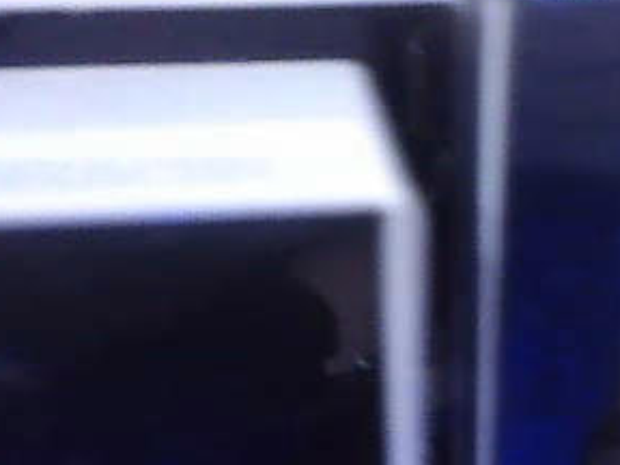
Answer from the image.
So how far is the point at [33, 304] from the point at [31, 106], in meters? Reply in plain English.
Measured in 3D, the distance from the point at [33, 304] to the point at [31, 106] is 0.017 m.
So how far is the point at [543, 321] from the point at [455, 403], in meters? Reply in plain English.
Measured in 3D, the distance from the point at [543, 321] to the point at [455, 403] is 0.011 m.
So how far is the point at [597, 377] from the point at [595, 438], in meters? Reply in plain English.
Measured in 3D, the distance from the point at [597, 377] to the point at [595, 438] is 0.007 m.
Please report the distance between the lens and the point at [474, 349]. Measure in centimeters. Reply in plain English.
In camera coordinates, the point at [474, 349] has a depth of 8.8 cm.
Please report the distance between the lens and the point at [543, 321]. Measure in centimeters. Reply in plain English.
The distance between the lens and the point at [543, 321] is 8.6 cm.
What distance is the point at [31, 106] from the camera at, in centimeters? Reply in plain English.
The point at [31, 106] is at a depth of 6.9 cm.
